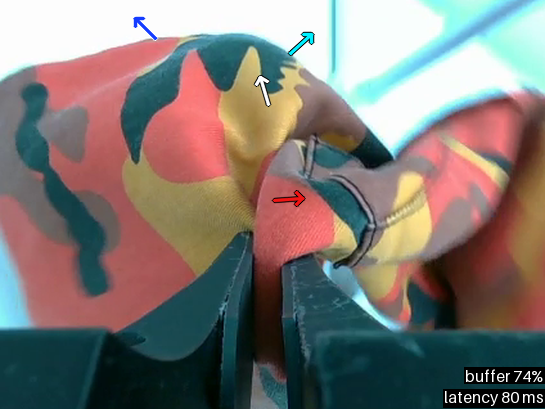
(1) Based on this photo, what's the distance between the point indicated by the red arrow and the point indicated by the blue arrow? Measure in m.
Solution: 0.324 m.
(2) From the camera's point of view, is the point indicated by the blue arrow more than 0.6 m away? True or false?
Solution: False.
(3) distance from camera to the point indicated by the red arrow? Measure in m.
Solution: 0.130 m.
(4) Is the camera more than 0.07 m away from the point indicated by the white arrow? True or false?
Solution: True.
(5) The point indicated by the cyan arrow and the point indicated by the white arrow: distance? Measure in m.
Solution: 0.361 m.
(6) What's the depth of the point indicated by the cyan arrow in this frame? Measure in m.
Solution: 0.497 m.
